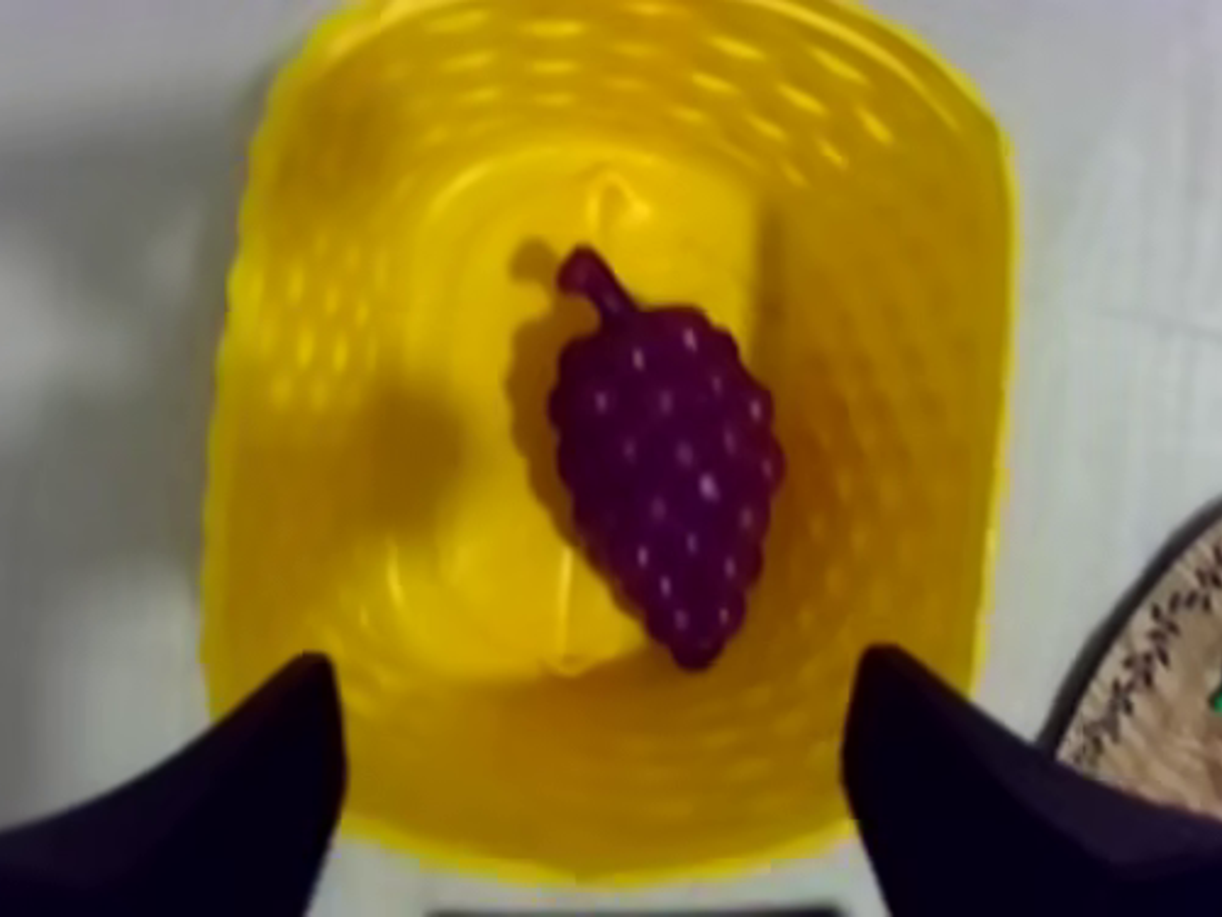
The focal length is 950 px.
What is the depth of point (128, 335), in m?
0.317
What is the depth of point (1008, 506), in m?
0.335
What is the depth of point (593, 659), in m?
0.325
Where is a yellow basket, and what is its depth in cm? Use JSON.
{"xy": [320, 367], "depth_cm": 26.6}
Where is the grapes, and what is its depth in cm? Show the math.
Position in the image: (664, 484)
Edges: (642, 307), (708, 665)
Size in the image = √((708 − 642)² + (665 − 307)²) = 364 px
Actual size ≈ 10.8 cm
Distance from the camera = focal length × actual size / size in the image = 950 × 10.8 / 364 = 28.2 cm
